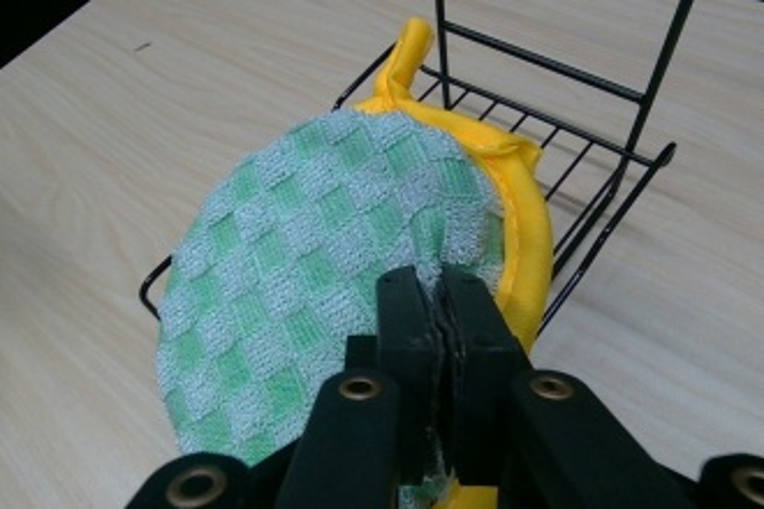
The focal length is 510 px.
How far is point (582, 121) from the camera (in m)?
0.285
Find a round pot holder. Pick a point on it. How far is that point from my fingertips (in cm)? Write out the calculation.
Where the fingertips would meet: pixel (421, 306), depth ≈ 11.2 cm
Round pot holder: pixel (394, 186), depth ≈ 12.1 cm
Ahead = object depth − fingertip depth = 12.1 − 11.2 = 0.9 cm
Right of the fingertips ≈ -0.6 cm
Down from the fingertips ≈ -2.8 cm
Straight-line distance = √(ahead² + right² + down²) = √(0.9² + (-0.6)² + (-2.8)²) = 3.0 cm
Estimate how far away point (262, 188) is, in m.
0.145
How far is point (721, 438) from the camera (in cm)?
19.7
